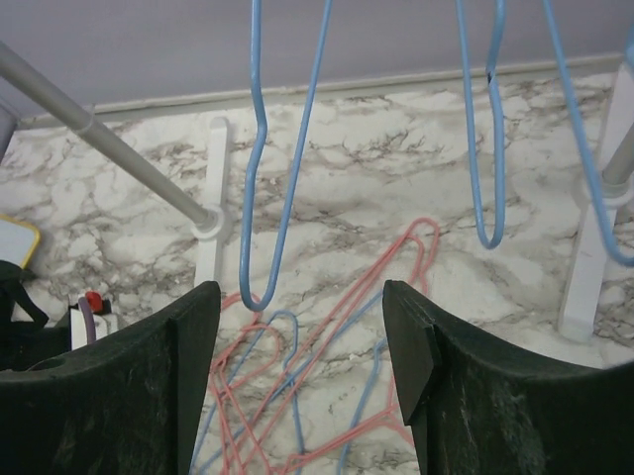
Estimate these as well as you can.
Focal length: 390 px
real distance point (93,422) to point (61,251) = 27.7in.
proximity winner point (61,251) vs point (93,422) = Point (93,422).
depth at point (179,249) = 23.3in.
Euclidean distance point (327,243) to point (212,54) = 14.1in.
